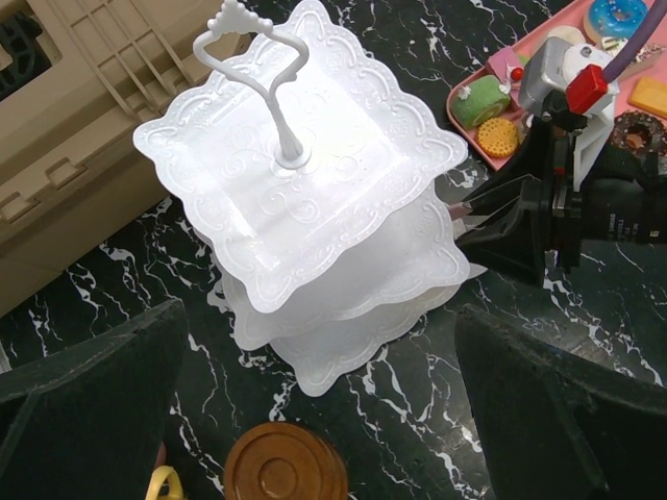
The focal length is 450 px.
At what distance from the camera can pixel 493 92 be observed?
0.491 m

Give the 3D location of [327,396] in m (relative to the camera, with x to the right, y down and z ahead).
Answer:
(-0.006, 0.158, 0.484)

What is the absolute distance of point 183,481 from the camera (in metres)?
0.478

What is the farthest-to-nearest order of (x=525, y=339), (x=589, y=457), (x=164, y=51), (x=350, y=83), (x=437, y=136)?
(x=164, y=51) > (x=350, y=83) > (x=437, y=136) > (x=525, y=339) > (x=589, y=457)

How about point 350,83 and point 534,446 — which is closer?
point 534,446

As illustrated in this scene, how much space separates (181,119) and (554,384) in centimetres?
26.1

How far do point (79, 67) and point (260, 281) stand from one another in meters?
0.244

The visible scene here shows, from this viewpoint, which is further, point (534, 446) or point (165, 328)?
point (165, 328)

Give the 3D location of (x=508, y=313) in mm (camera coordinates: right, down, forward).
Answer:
(188, 68, 486)

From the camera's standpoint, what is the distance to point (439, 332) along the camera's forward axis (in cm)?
48.8

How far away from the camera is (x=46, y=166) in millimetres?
363

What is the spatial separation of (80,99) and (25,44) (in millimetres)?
79

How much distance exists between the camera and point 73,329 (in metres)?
0.527

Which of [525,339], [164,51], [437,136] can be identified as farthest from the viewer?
[164,51]

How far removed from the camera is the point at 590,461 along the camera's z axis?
74mm

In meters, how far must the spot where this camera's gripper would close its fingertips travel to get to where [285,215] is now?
0.123

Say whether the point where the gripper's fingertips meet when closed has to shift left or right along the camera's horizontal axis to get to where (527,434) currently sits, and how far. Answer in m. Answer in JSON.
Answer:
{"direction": "right", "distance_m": 0.047}

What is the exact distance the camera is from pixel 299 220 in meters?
0.260

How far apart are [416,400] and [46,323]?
442mm

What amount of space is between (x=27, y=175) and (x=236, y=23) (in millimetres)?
290

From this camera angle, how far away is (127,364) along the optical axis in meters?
0.104

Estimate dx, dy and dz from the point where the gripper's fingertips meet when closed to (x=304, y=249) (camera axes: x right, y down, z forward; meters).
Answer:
(-0.011, -0.019, 0.104)

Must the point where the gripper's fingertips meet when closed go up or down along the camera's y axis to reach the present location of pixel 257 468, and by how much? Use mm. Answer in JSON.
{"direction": "down", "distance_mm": 198}

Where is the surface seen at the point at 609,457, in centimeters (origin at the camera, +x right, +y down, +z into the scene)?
(4.2, 3.2, 6.9)

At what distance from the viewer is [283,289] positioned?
0.245 metres

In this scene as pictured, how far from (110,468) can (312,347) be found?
0.391 meters

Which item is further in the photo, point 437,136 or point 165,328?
point 437,136
